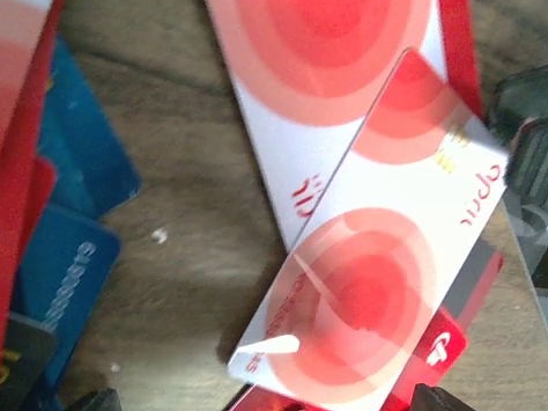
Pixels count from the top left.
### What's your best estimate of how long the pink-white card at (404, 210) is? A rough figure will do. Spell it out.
Nine centimetres

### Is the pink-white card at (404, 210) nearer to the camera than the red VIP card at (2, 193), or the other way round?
The red VIP card

